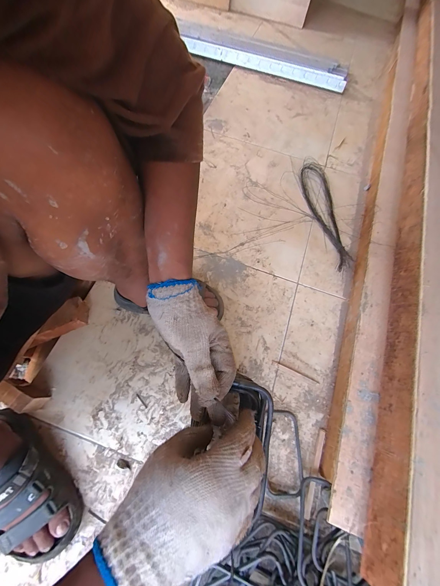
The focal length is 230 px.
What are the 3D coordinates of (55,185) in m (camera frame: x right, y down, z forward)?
(-0.112, -0.074, 0.158)

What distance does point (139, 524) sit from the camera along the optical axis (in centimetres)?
18.1

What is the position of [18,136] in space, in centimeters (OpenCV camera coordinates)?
(-11.4, -8.8, 13.1)

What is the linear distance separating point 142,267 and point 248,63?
3.901 feet

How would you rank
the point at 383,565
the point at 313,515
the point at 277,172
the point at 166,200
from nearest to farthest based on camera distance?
1. the point at 166,200
2. the point at 383,565
3. the point at 313,515
4. the point at 277,172

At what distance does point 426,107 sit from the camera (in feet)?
2.454

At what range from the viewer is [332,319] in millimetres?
596

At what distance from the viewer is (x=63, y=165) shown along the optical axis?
15.0cm

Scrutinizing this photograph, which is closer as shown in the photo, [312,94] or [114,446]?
[114,446]

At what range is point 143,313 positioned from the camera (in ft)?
1.847

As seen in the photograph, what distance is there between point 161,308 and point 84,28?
20.6 cm

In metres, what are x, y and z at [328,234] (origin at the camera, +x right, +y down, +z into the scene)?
(0.331, -0.177, 0.704)

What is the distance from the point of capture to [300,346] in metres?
0.565

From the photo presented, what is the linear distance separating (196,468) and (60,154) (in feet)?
0.839

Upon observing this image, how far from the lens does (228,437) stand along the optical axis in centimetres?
22.2

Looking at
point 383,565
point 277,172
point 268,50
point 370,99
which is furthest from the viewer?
point 268,50

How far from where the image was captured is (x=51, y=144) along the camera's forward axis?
13.9 cm

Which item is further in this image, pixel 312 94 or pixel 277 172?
pixel 312 94

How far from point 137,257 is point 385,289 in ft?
1.892

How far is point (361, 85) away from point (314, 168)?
65.9cm

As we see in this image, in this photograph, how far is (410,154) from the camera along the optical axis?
2.323 ft

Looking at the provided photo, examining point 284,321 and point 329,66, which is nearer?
point 284,321

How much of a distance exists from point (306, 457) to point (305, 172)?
2.689 feet
